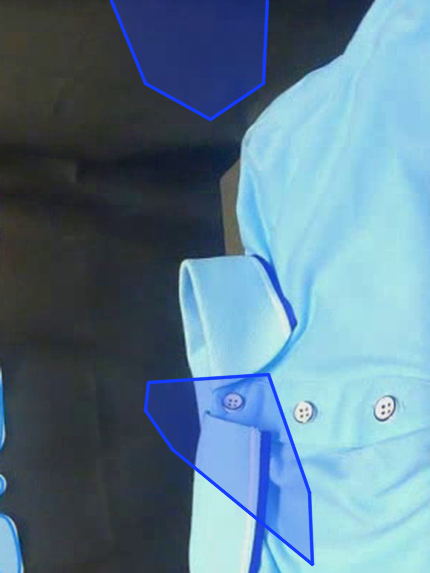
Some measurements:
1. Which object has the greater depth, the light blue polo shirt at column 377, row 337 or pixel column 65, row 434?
Pixel column 65, row 434.
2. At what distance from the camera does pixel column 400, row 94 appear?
157 mm.
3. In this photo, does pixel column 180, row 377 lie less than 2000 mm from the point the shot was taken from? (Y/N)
Y.
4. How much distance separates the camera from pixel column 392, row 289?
156 mm.
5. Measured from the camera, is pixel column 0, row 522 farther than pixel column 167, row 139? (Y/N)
N.
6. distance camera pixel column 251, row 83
835 mm.
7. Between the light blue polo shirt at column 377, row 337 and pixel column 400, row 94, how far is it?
94 mm.
